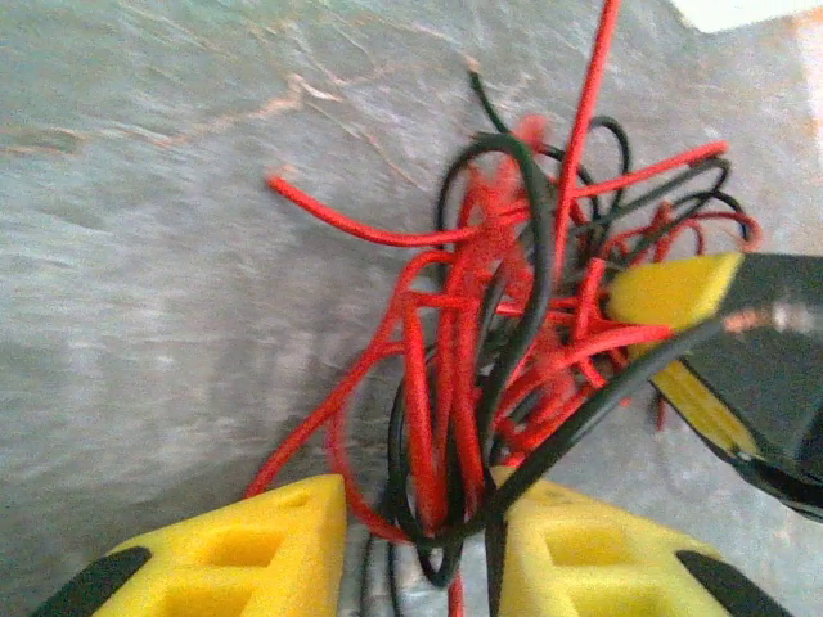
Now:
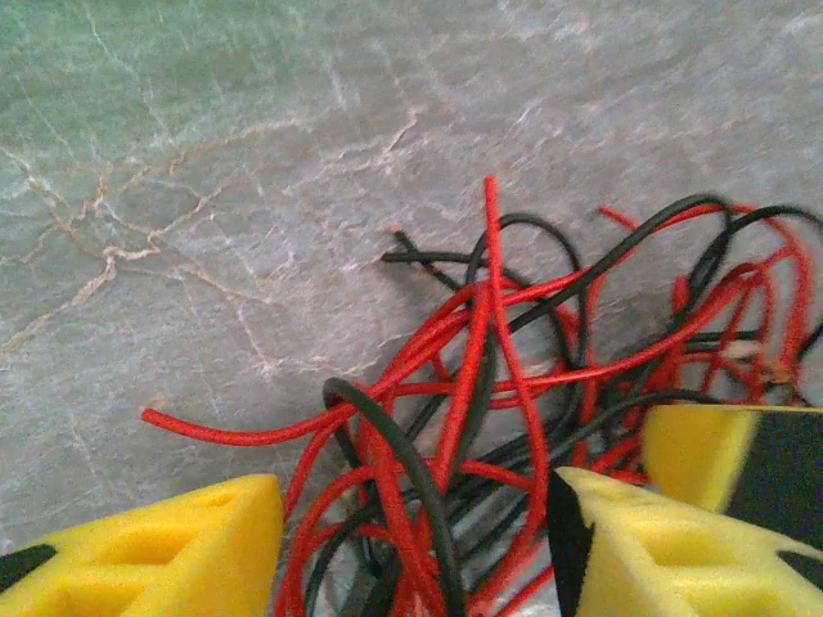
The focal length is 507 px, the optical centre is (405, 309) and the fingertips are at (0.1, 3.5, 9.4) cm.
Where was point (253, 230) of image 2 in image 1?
[414, 118]
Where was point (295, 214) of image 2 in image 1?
[446, 121]
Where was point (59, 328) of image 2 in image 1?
[242, 137]
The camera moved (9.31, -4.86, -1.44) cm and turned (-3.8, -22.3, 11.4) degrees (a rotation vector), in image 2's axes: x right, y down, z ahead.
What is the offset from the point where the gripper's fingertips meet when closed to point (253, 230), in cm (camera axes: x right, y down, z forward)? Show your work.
Match in image 1: (414, 118)
Lens distortion: small
Without the rotation = (414, 118) rotated by (3.8, 22.3, -11.4) degrees = (578, 44)
Shift in x = 578 - 253 = 325 px
Pixels from centre = 578 - 405 = 173 px
Depth = (focal length * move right - pixels from centre * move ahead) / shift = (507 * 9.31 - 173 * (-1.44)) / 325 = (4720.17 - (-249.12)) / 325 = 4969.29 / 325 = 15.3 cm
Right of the camera = (x - centre x) * depth / focal length = (253 - 405) * 15.3 / 507 = -4.6 cm
Down from the camera = (y - centre y) * depth / focal length = (230 - 309) * 15.3 / 507 = -2.4 cm
From the fingertips = (right, down, depth) - fingertips = (-4.6, -2.4, 15.3) - (0.1, 3.5, 9.4) = (-4.7, -5.9, 5.9) cm
Between the fingers? no
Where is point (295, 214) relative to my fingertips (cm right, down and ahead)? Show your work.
Match in image 1: (446, 121)
Lens distortion: small
Without the rotation = (446, 121) rotated by (3.8, 22.3, -11.4) degrees = (616, 34)
Shift in x = 616 - 295 = 321 px
Pixels from centre = 616 - 405 = 211 px
Depth = (focal length * move right - pixels from centre * move ahead) / shift = (507 * 9.31 - 211 * (-1.44)) / 321 = (4720.17 - (-303.84)) / 321 = 5024.01 / 321 = 15.7 cm
Right of the camera = (x - centre x) * depth / focal length = (295 - 405) * 15.7 / 507 = -3.4 cm
Down from the camera = (y - centre y) * depth / focal length = (214 - 309) * 15.7 / 507 = -2.9 cm
From the fingertips = (right, down, depth) - fingertips = (-3.4, -2.9, 15.7) - (0.1, 3.5, 9.4) = (-3.5, -6.4, 6.3) cm
Between the fingers? no
